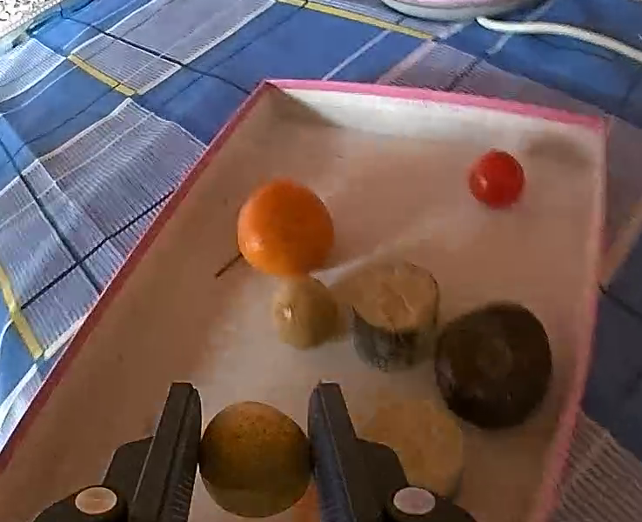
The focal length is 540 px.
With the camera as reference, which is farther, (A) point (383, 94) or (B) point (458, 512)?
(A) point (383, 94)

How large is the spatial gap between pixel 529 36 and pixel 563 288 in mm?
201

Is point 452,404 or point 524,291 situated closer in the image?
point 452,404

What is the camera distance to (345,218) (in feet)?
0.833

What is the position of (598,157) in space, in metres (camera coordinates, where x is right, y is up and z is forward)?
(0.125, 0.045, 0.214)

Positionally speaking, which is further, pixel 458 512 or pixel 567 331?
pixel 567 331

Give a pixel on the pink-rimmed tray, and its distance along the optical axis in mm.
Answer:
(438, 105), 256 mm

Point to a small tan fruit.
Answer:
(303,311)

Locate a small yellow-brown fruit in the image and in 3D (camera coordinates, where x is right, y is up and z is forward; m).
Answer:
(254, 458), at (-0.013, -0.041, 0.104)

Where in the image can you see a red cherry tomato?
(495, 179)

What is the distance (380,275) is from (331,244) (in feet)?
0.109

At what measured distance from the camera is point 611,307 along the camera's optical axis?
0.202m

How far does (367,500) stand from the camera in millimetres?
81

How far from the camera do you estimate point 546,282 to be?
210 mm

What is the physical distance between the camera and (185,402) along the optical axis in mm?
103

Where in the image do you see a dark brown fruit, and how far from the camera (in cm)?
(491,364), 17.1 cm

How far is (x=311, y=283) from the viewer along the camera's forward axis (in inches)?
8.15

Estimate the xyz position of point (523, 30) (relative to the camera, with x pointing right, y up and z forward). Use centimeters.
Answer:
(14.0, 15.3, 31.9)

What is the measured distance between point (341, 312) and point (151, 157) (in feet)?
0.573

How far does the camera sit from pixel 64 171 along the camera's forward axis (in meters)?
0.341

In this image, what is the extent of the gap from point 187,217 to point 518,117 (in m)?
0.169

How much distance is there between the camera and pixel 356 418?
0.193m
